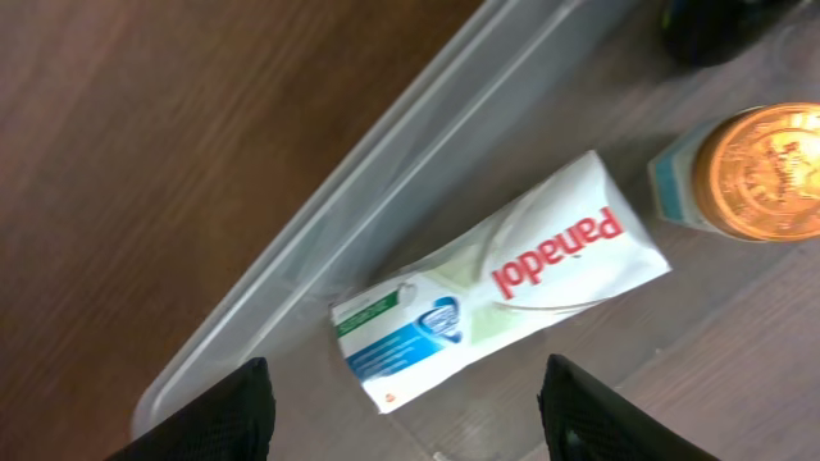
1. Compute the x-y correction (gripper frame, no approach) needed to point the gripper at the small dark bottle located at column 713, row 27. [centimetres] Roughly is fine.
10 centimetres right and 7 centimetres up
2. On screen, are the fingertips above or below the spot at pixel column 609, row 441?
above
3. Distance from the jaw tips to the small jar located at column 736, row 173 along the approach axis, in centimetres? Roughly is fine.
approximately 4 centimetres
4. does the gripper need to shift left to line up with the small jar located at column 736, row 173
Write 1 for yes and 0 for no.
0
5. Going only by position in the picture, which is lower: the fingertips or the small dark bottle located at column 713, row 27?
the fingertips
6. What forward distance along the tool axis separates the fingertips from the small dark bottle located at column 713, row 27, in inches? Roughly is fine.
approximately 3 inches
